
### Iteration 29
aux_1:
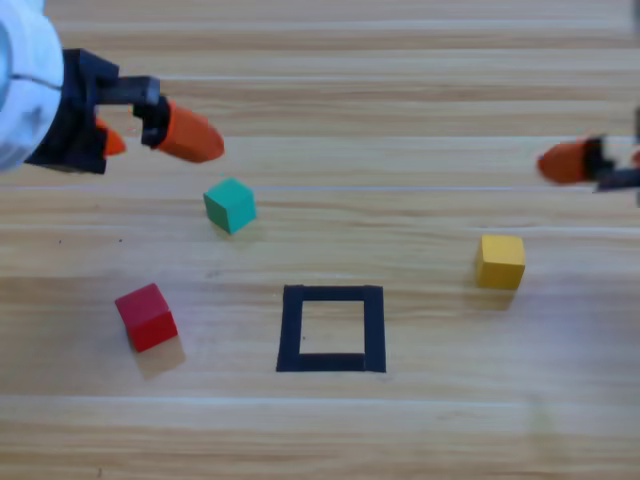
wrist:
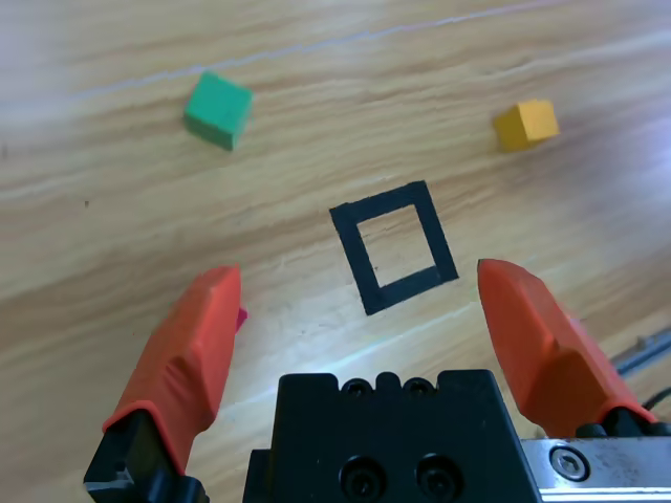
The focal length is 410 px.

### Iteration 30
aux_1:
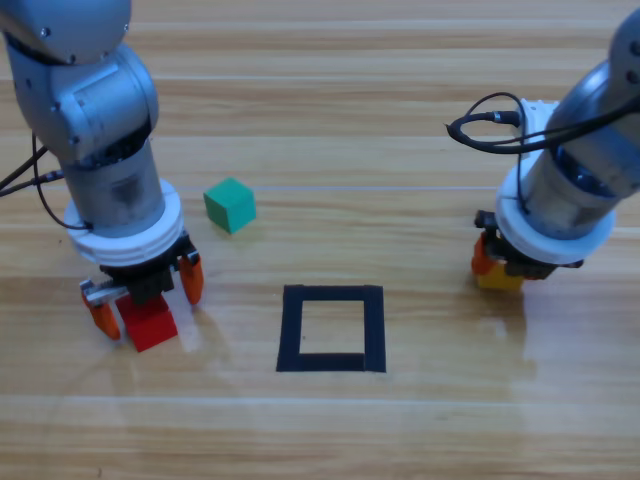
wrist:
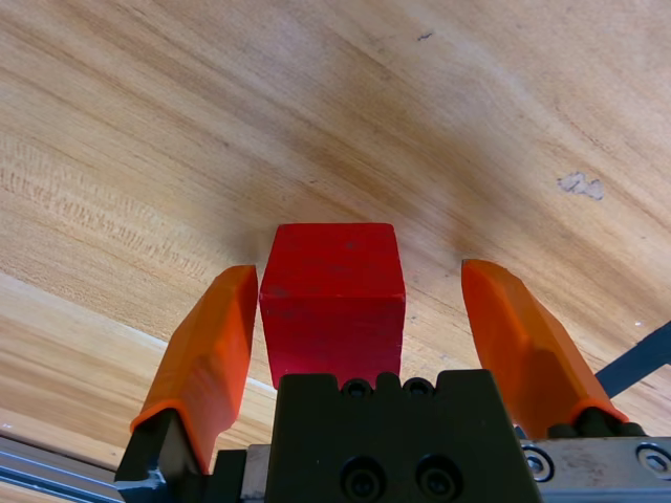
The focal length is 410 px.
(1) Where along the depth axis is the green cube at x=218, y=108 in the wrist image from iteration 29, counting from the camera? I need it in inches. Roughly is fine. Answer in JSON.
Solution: {"value_in": 13}
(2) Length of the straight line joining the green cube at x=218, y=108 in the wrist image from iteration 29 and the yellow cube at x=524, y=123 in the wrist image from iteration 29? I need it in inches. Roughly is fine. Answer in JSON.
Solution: {"value_in": 11}
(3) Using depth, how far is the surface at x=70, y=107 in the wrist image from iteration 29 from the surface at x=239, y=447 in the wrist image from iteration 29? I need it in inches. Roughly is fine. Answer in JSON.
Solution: {"value_in": 12}
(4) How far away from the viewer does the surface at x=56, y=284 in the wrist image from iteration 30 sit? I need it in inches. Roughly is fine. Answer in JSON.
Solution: {"value_in": 6}
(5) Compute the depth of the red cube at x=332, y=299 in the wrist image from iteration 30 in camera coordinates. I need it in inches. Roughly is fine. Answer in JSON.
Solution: {"value_in": 4}
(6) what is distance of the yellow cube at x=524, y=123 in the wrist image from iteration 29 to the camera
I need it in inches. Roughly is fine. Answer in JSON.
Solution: {"value_in": 16}
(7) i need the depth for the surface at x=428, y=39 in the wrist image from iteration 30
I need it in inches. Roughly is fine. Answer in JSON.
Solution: {"value_in": 4}
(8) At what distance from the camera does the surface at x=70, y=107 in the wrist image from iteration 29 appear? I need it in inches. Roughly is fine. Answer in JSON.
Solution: {"value_in": 13}
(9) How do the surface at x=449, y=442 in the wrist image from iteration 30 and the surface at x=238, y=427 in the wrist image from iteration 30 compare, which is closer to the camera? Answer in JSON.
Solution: {"value": "surface at x=449, y=442 in the wrist image from iteration 30"}
